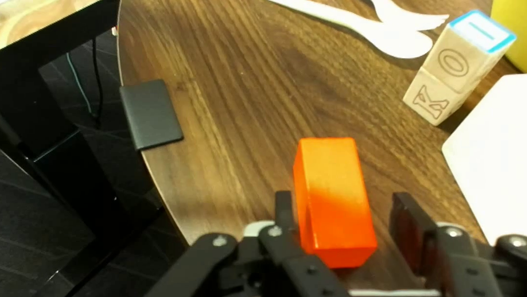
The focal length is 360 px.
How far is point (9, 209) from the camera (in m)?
1.215
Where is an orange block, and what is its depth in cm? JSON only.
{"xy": [331, 181], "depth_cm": 17.1}
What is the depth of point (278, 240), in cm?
12.1
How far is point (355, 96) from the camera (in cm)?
24.5
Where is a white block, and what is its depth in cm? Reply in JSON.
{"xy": [459, 66], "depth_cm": 20.4}
